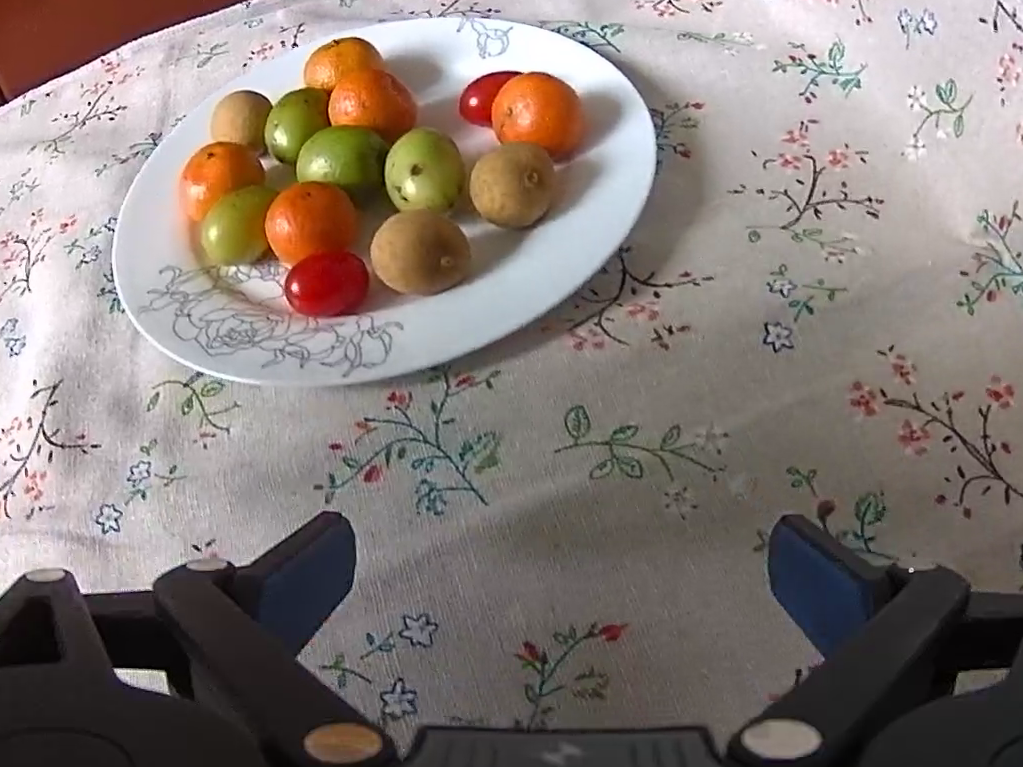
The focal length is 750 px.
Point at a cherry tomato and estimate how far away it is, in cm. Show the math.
Pixel: (329, 284)
Edges: (284, 289), (369, 280)
Size in the image = sqrt((369 - 284)^2 + (289 - 280)^2) = 85 px
Physical size ≈ 2.6 cm
Distance = focal length * physical size / size in the image = 750 * 2.6 / 85 = 22.9 cm
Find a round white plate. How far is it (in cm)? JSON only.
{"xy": [229, 324], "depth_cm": 21.5}
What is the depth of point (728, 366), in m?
0.208
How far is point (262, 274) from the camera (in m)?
0.239
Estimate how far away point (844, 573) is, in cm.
9.8
